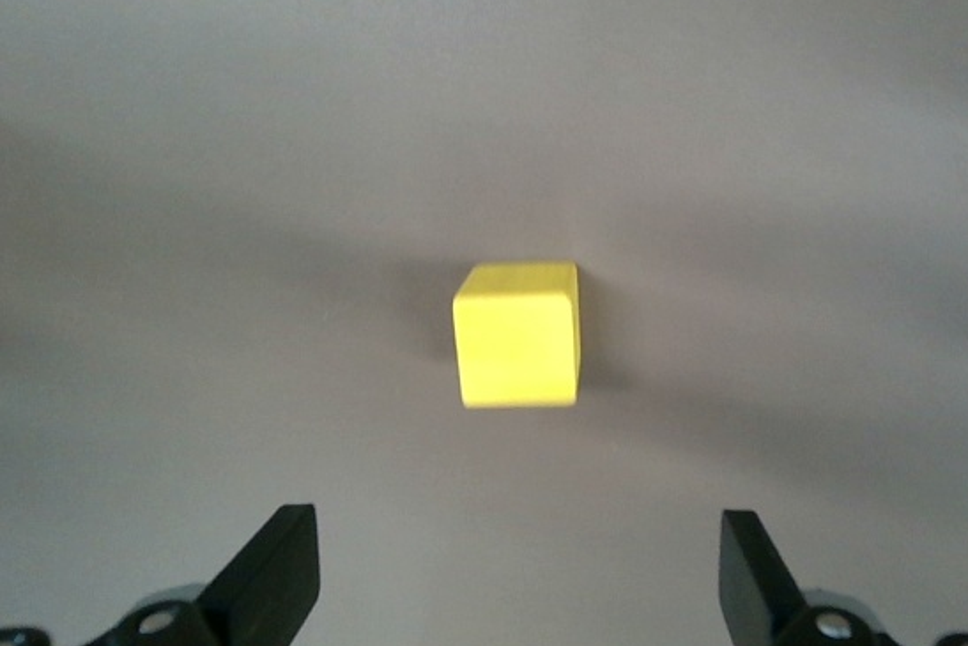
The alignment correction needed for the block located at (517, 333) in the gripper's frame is 1.0 cm to the left and 2.3 cm up.
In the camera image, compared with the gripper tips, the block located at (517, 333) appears higher.
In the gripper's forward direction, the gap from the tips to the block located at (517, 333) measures 12.2 cm.
